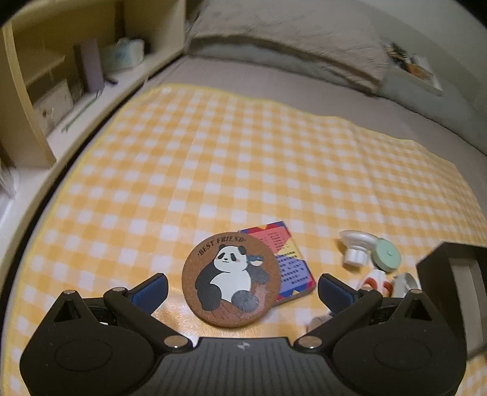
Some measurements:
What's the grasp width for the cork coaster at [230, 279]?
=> 9.5 cm.
